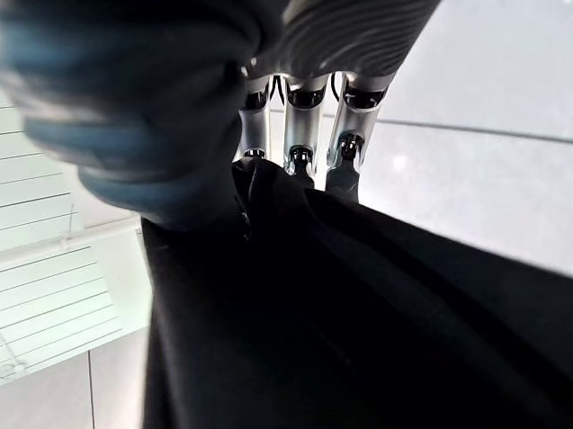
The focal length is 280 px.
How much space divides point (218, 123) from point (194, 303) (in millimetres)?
43

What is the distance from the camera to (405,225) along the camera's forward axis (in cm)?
8.8

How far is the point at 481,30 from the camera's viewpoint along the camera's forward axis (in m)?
0.440

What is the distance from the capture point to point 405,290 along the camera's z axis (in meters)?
0.071

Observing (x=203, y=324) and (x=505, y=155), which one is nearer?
(x=203, y=324)

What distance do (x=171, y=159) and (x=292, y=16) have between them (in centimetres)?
4.7

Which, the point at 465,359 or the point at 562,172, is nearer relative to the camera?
the point at 465,359

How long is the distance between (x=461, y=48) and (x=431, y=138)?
14.6cm

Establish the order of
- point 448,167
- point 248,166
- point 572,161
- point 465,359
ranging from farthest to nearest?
1. point 448,167
2. point 572,161
3. point 248,166
4. point 465,359

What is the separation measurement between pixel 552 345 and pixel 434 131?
564 mm

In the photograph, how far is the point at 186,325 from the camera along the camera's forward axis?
6.2 centimetres

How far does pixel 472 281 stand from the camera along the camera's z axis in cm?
7.4

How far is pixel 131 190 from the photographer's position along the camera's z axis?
0.065 meters

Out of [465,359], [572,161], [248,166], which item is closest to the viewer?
[465,359]

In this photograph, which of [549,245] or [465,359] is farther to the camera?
[549,245]

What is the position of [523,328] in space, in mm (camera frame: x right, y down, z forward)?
(53, 26, 64)

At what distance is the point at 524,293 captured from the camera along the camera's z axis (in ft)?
0.229

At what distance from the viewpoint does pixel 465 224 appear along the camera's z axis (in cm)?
55.9

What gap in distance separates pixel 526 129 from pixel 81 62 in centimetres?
55.9

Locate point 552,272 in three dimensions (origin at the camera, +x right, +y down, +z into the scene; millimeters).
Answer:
(68, 15, 74)

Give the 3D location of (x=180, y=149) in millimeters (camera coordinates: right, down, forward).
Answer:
(-23, -14, 61)

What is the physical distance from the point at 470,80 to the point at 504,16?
0.088m

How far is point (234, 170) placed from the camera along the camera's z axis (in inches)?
4.11
